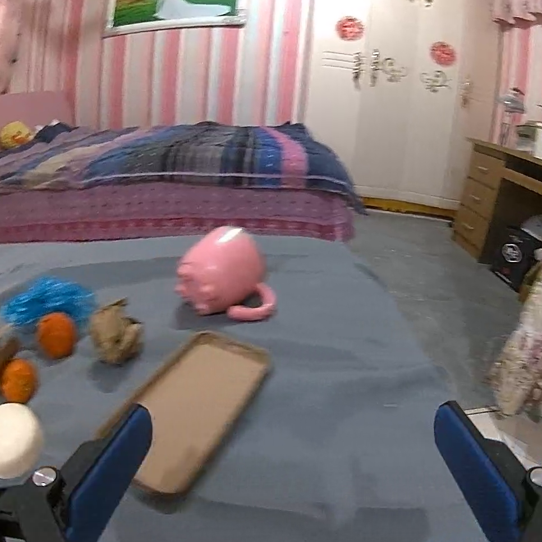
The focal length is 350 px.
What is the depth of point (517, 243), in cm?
162.6
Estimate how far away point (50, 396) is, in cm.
22.6
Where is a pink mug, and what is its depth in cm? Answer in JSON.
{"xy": [223, 267], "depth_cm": 32.5}
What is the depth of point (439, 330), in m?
1.26
